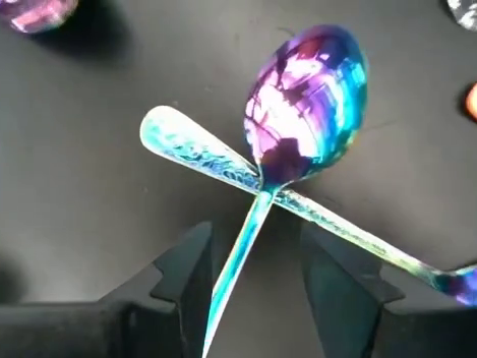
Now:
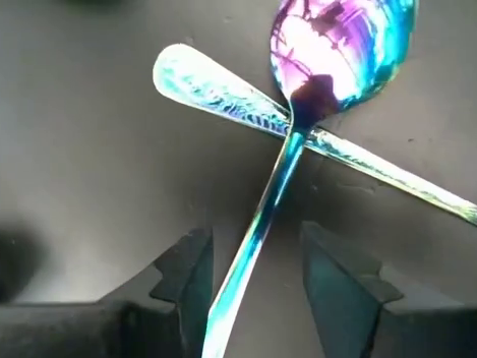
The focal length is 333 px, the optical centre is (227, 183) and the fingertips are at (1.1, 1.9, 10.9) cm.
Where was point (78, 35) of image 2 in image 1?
[74, 91]
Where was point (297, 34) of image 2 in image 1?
[271, 101]
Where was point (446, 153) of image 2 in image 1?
[395, 214]
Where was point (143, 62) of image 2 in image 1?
[131, 119]
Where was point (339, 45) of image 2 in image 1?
[304, 114]
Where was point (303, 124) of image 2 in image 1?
[272, 182]
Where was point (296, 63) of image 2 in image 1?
[267, 130]
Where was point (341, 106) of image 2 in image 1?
[306, 168]
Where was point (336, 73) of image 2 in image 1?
[301, 138]
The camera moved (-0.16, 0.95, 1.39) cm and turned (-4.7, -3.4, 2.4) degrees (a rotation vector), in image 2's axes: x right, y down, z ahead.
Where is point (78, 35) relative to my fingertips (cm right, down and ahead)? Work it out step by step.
In image 1: (74, 91)
Lens distortion: small
Corrected for the turn = (74, 91) rotated by (4.7, 3.4, -2.4) degrees = (90, 70)
Shift in y = 70 - 35 = 35 px
Pixels from centre = 70 - 183 = -113 px
Depth = (focal length * move down - pixels from centre * move ahead) / shift = (333 * 0.95 - (-113) * 1.39) / 35 = (316.35 - (-157.07)) / 35 = 473.42 / 35 = 13.5 cm
Right of the camera = (x - centre x) * depth / focal length = (78 - 227) * 13.5 / 333 = -6.0 cm
Down from the camera = (y - centre y) * depth / focal length = (35 - 183) * 13.5 / 333 = -6.0 cm
From the fingertips = (right, down, depth) - fingertips = (-6.0, -6.0, 13.5) - (1.1, 1.9, 10.9) = (-7.1, -7.9, 2.6) cm
Between the fingers? no
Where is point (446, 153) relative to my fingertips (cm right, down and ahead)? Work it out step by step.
In image 1: (395, 214)
Lens distortion: small
Corrected for the turn = (395, 214) rotated by (4.7, 3.4, -2.4) degrees = (421, 179)
Shift in y = 179 - 153 = 26 px
Pixels from centre = 179 - 183 = -4 px
Depth = (focal length * move down - pixels from centre * move ahead) / shift = (333 * 0.95 - (-4) * 1.39) / 26 = (316.35 - (-5.56)) / 26 = 321.91 / 26 = 12.4 cm
Right of the camera: about 8.3 cm
Down from the camera: about -1.2 cm
From the fingertips = (right, down, depth) - fingertips = (8.3, -1.2, 12.4) - (1.1, 1.9, 10.9) = (7.2, -3.1, 1.5) cm
Between the fingers? no
